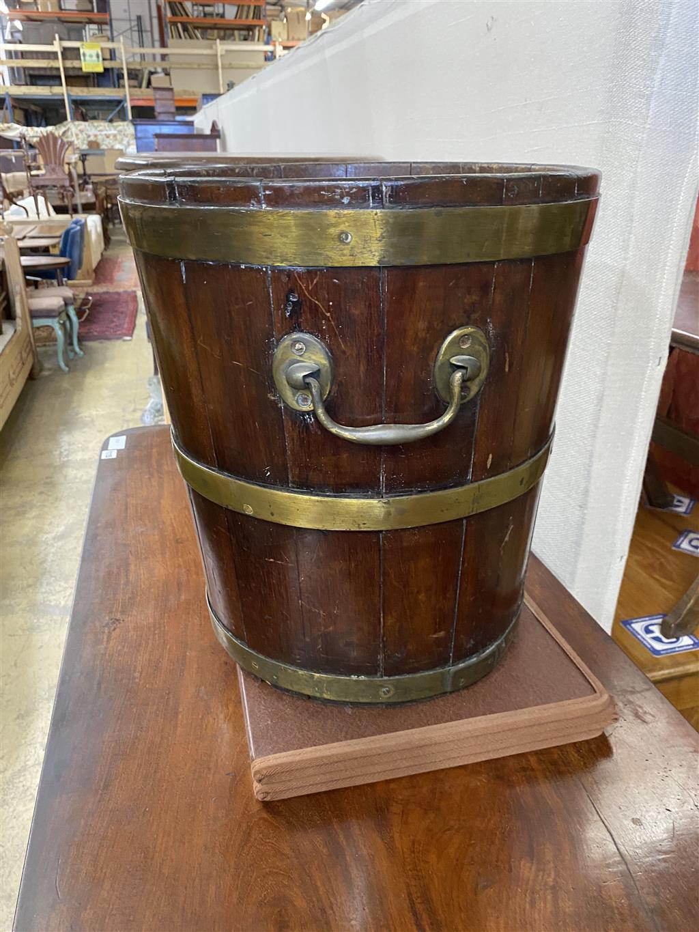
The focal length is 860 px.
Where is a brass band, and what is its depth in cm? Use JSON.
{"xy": [358, 235], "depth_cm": 53.5}
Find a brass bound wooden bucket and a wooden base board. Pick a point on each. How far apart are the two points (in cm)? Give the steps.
Brass bound wooden bucket: pixel (362, 401), depth: about 58.9 cm
Wooden base board: pixel (426, 728), depth: about 72.0 cm
Gap in the image plane: about 27.1 cm
Depth gap = 72.0 - 58.9 = 13.1 cm
Straight-line distance = sqrt(gap in the image plane^2 + depth gap^2) = sqrt(27.1^2 + 13.1^2) = 30.1 cm
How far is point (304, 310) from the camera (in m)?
0.56
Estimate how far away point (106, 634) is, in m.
0.90
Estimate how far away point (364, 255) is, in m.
0.54
